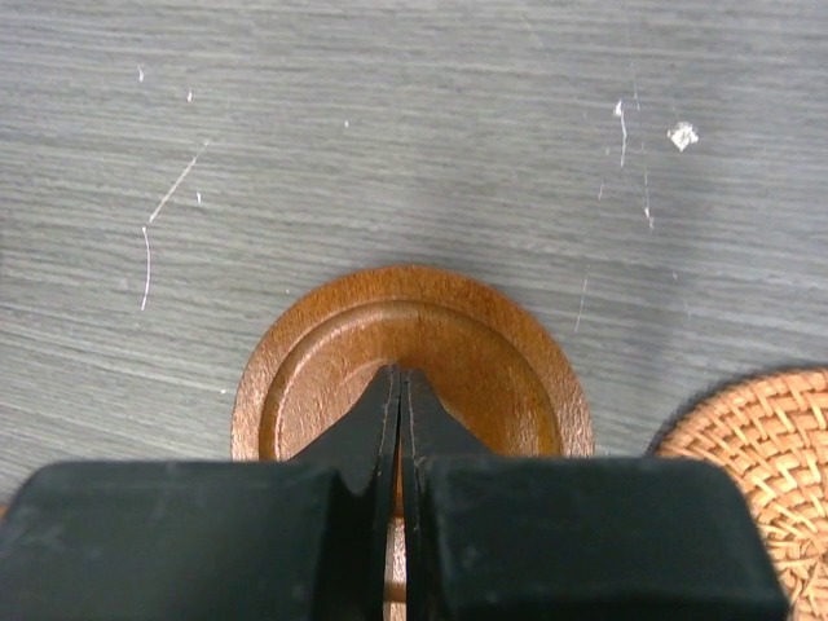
Question: Do you need to move left to be aligned with the woven coaster at [763, 453]?
Answer: no

